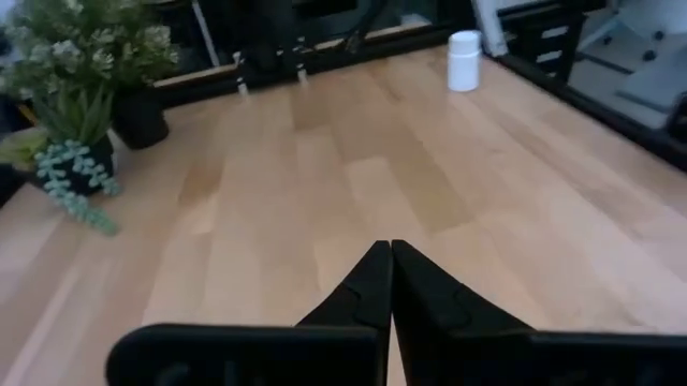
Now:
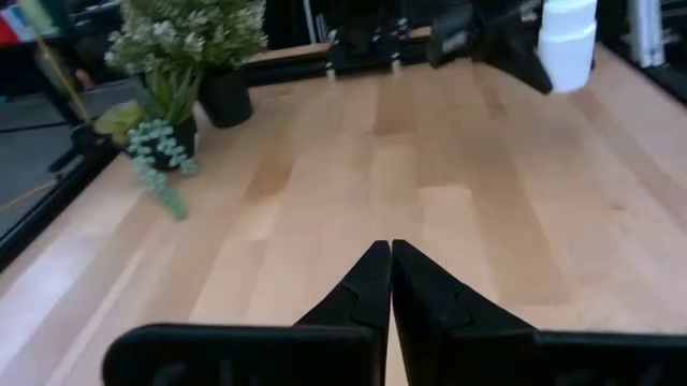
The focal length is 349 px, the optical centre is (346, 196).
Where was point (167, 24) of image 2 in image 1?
[69, 43]
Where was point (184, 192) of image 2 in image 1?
[110, 210]
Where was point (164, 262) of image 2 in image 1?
[104, 274]
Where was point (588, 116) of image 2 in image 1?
[465, 94]
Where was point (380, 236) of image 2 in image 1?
[317, 207]
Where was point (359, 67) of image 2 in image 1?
[268, 79]
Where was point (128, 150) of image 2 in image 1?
[37, 176]
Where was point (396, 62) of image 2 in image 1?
[302, 72]
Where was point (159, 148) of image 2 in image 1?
[75, 169]
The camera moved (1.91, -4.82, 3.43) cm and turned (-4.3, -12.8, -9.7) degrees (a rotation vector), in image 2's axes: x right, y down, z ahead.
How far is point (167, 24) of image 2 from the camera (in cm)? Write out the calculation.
Same point in image 1: (69, 43)
Lens distortion: small
Without the rotation = (69, 43) rotated by (4.3, 12.8, 9.7) degrees = (198, -2)
Parallax in x = 198 - 167 = 31 px
Pixels from centre = 198 - 346 = -148 px
Depth = (focal length * move right - pixels from centre * move ahead) / parallax = (349 * 1.91 - (-148) * 3.43) / 31 = (666.59 - (-507.64)) / 31 = 1174.23 / 31 = 37.9 cm
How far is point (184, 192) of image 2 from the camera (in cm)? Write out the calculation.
Same point in image 1: (110, 210)
Lens distortion: small
Without the rotation = (110, 210) rotated by (4.3, 12.8, 9.7) degrees = (212, 154)
Parallax in y = 154 - 192 = -38 px
Pixels from centre = 154 - 196 = -42 px
Depth = (focal length * move down - pixels from centre * move ahead) / parallax = (349 * (-4.82) - (-42) * 3.43) / (-38) = (-1682.18 - (-144.06)) / (-38) = -1538.12 / (-38) = 40.5 cm
